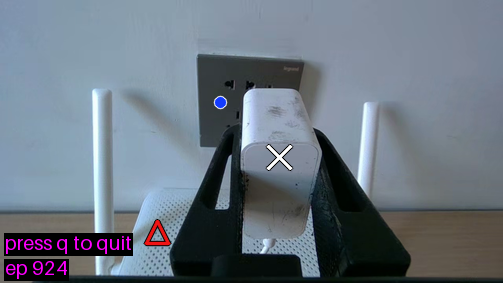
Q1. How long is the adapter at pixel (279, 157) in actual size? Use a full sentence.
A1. Measured along its longest side, the adapter at pixel (279, 157) is about 7.0 centimeters.

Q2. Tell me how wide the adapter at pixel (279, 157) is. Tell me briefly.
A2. The width of the adapter at pixel (279, 157) is 2.9 centimeters.

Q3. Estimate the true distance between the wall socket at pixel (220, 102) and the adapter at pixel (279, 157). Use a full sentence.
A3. Going straight from the wall socket at pixel (220, 102) to the adapter at pixel (279, 157) covers 14.4 centimeters.

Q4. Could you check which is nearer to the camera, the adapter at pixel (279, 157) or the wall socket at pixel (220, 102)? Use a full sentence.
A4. Comparing the adapter at pixel (279, 157) with the wall socket at pixel (220, 102), the nearer to the camera is the adapter.

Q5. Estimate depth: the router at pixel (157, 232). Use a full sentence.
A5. From the viewpoint of this photo, the router at pixel (157, 232) is 25.2 centimeters away.

